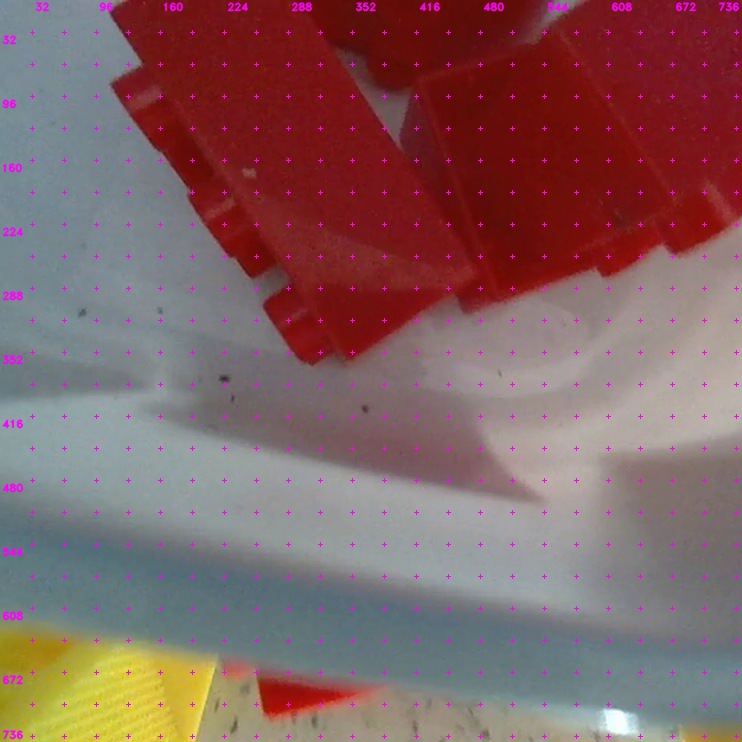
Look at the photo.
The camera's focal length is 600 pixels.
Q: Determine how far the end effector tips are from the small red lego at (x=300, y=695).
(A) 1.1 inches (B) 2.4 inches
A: (A)
